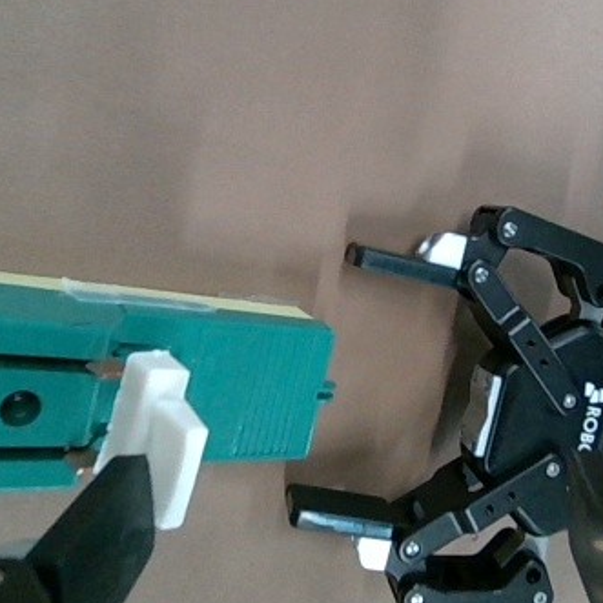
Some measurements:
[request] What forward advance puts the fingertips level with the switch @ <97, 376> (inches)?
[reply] 0.4 in
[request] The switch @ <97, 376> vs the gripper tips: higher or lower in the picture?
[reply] higher
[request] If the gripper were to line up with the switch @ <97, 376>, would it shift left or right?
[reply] left
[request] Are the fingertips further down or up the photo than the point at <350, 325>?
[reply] down
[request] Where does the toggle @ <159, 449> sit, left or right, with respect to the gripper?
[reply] left
